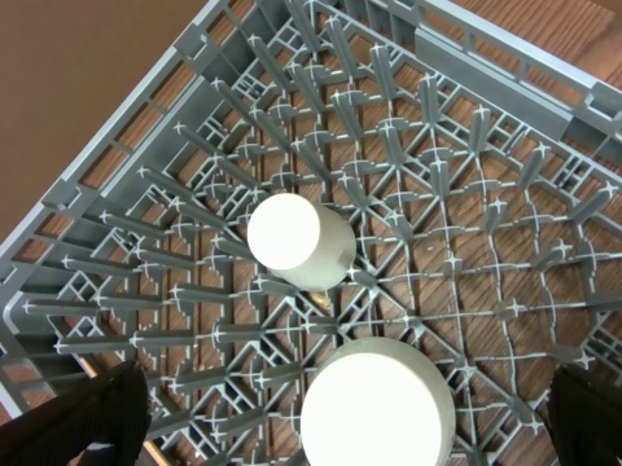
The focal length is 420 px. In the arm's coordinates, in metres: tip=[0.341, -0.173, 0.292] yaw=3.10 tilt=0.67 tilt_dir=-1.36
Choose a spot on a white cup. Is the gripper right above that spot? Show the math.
White cup: pixel (301, 234)
Going straight down, the gripper lands at: (413, 341)
Gap right in the picture ≈ -0.073 m
Gap up in the picture ≈ 0.077 m
Picture right, in the arm's axes = (cos(yaw), sin(yaw)) = (cos(3.10), sin(3.10)) = (-0.999, 0.042)
Picture up, in the arm's axes = (-sin(yaw), cos(yaw)) = (-0.042, -0.999)
Move = gap right × picture right + gap up × picture up = -0.073 × (-0.999, 0.042) + 0.077 × (-0.042, -0.999) = (0.070, -0.080) m
Target = tip + move = (0.341, -0.173) + (0.070, -0.080) = (0.411, -0.253) m
Length of the move = √(0.070² + (-0.080)²) = 0.106 m
Lined up (within 0.02 m)? 0.106 ≥ 0.02, so no
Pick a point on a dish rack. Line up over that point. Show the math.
Dish rack: pixel (553, 214)
Going straight down, the gripper lands at: (413, 341)
Gap right in the picture ≈ 0.126 m
Gap up in the picture ≈ 0.109 m
Picture right, in the arm's axes = (cos(yaw), sin(yaw)) = (cos(3.10), sin(3.10)) = (-0.999, 0.042)
Picture up, in the arm's axes = (-sin(yaw), cos(yaw)) = (-0.042, -0.999)
Move = gap right × picture right + gap up × picture up = 0.126 × (-0.999, 0.042) + 0.109 × (-0.042, -0.999) = (-0.130, -0.104) m
Target = tip + move = (0.341, -0.173) + (-0.130, -0.104) = (0.211, -0.277) m
Length of the move = √((-0.130)² + (-0.104)²) = 0.166 m
Lined up already (within 0.02 m)? 0.166 ≥ 0.02, so no
